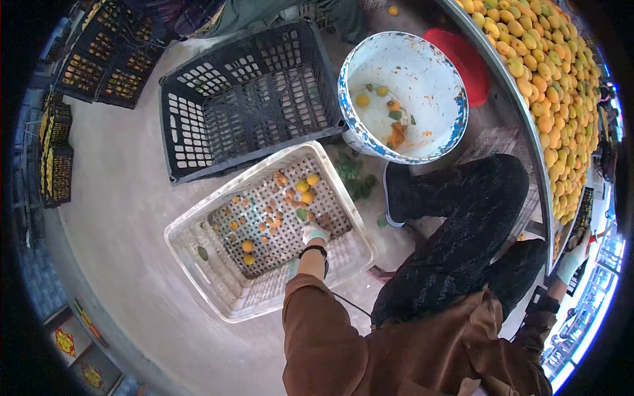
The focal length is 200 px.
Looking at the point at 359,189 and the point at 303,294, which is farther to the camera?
the point at 359,189

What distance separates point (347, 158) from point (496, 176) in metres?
0.498

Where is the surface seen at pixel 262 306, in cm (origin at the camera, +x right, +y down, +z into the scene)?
(-17.2, 34.9, 50.5)

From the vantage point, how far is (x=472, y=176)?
0.325 metres

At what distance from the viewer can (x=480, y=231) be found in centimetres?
28.0

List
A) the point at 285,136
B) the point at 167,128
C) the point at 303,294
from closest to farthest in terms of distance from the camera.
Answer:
the point at 303,294 → the point at 167,128 → the point at 285,136

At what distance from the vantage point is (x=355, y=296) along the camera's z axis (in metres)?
0.786

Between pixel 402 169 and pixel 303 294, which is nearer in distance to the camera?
pixel 303 294

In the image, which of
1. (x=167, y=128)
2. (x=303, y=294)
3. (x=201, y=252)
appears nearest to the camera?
(x=303, y=294)

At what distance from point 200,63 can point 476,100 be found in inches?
42.98

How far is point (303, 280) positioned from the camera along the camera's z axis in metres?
0.341

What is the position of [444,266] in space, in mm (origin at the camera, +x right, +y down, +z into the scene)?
(236, 151, 317)

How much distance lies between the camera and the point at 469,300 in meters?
0.281

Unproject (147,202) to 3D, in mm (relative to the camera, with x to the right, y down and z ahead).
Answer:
(-803, 66, 678)

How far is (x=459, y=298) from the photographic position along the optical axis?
0.292m

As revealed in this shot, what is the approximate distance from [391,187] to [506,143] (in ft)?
1.610

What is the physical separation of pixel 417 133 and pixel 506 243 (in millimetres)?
551

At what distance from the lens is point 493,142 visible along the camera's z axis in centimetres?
57.1

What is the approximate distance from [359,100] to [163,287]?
4.271 feet

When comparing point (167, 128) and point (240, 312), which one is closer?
point (167, 128)

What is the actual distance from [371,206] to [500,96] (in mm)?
915

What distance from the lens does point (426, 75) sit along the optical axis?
454 millimetres

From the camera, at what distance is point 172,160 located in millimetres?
450
